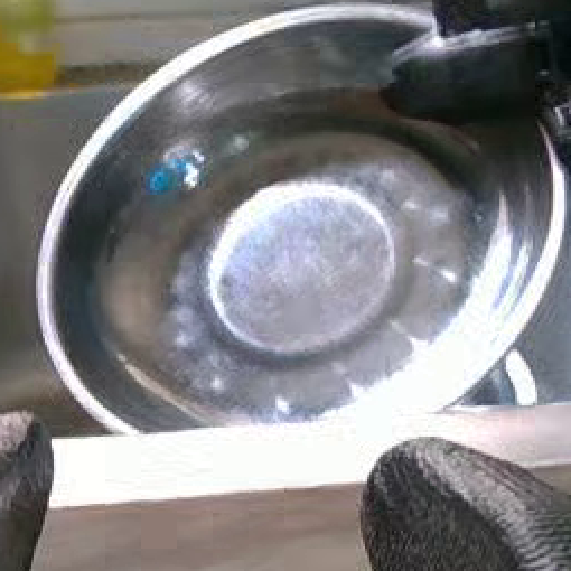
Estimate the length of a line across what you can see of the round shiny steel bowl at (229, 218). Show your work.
True size ≈ 14.8 cm
Opposite edges: (46, 229), (564, 200)
Size in pixels = √((564 − 46)² + (229 − 200)²) = 519 px
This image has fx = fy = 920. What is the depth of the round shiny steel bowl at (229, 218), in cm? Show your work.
Depth = focal length × true size ÷ size in pixels = 920 × 14.8 ÷ 519 = 26.2 cm
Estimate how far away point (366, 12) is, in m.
0.269
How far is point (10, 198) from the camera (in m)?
0.602
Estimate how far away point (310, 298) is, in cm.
28.2
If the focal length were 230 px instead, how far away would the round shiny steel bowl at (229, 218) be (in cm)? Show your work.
Depth = focal length × true size ÷ size in pixels = 230 × 14.8 ÷ 519 = 6.6 cm
